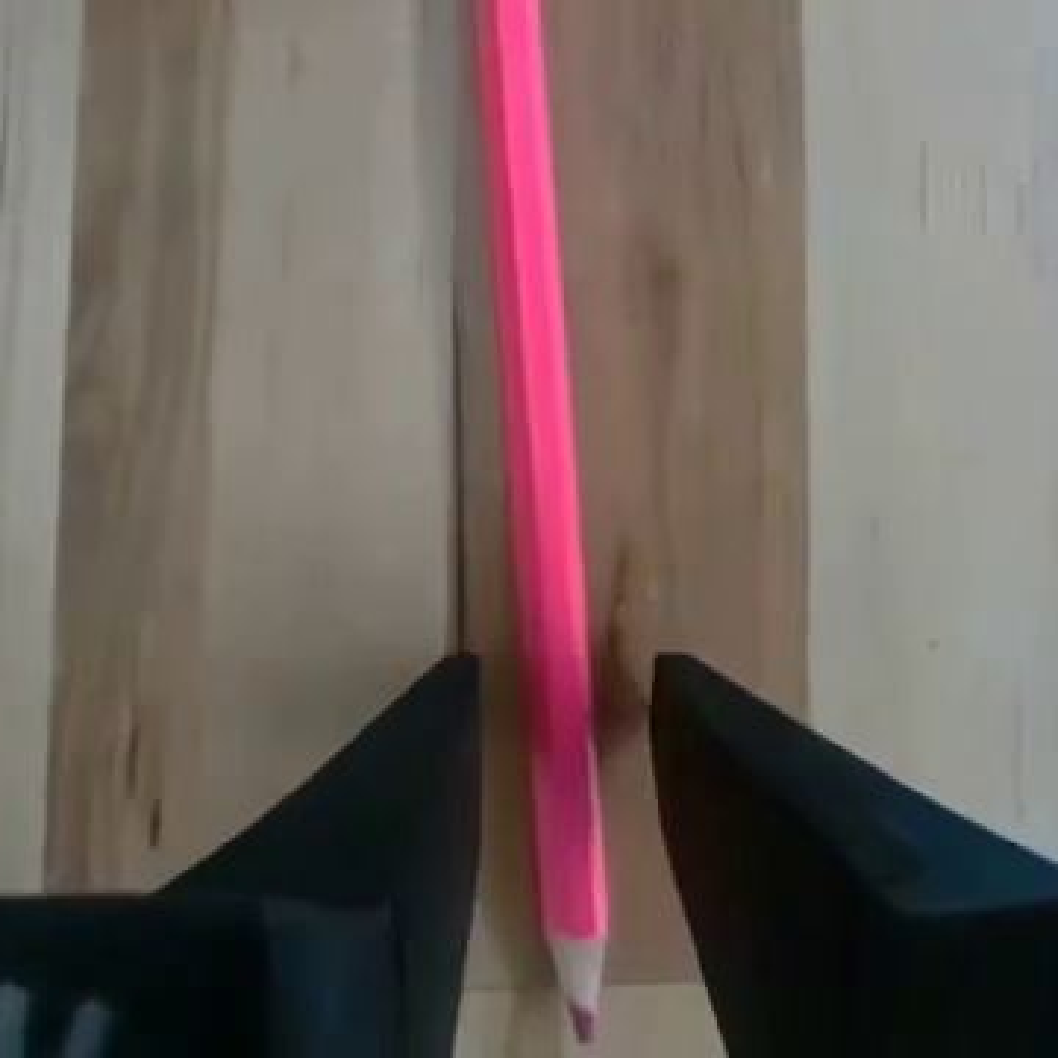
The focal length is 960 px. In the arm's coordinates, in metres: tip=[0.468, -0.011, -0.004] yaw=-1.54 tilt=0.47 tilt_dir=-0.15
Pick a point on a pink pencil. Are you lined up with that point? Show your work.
Pink pencil: pixel (530, 442)
Spot straight below the gripper: (580, 695)
Offset right in the image: about -0.006 m
Offset up in the image: about 0.028 m
Image right, in the arm's axes = (cos(yaw), sin(yaw)) = (cos(-1.54), sin(-1.54)) = (0.031, -1.000)
Image up, in the arm's axes = (-sin(yaw), cos(yaw)) = (1.000, 0.031)
Move = offset right * image right + offset up * image up = -0.006 * (0.031, -1.000) + 0.028 * (1.000, 0.031) = (0.028, 0.007) m
Goal = tip + move = (0.468, -0.011) + (0.028, 0.007) = (0.496, -0.004) m
Length of the move = sqrt(0.028^2 + 0.007^2) = 0.029 m
Lined up (within 0.02 m)? 0.029 >= 0.02, so no
